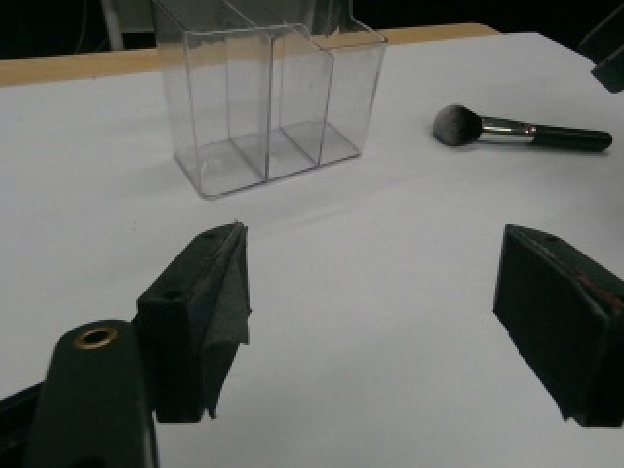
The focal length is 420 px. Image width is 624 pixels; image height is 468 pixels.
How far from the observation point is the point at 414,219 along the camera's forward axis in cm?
27.6

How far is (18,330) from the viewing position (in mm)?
191

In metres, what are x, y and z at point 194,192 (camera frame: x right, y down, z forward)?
(-0.074, -0.026, 0.271)

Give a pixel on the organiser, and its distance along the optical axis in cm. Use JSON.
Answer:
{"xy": [270, 96], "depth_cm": 23.8}

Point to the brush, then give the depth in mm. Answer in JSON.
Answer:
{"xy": [521, 133], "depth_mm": 346}

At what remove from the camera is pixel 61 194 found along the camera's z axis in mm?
257

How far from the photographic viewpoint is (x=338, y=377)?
191 millimetres

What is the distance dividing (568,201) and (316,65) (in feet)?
0.71

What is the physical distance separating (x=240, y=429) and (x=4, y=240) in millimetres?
161

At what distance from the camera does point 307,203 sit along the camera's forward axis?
275mm

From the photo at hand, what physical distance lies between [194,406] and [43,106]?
0.33m

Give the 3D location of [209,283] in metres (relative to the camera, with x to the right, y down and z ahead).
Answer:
(-0.018, 0.009, 0.077)

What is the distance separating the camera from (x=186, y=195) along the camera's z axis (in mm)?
268

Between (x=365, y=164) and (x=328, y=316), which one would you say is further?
(x=365, y=164)

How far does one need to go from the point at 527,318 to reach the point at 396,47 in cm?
47.6

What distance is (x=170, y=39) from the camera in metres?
0.22

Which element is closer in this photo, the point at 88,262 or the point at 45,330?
the point at 45,330

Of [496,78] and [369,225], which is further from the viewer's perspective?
[496,78]

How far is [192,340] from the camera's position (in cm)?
7.0
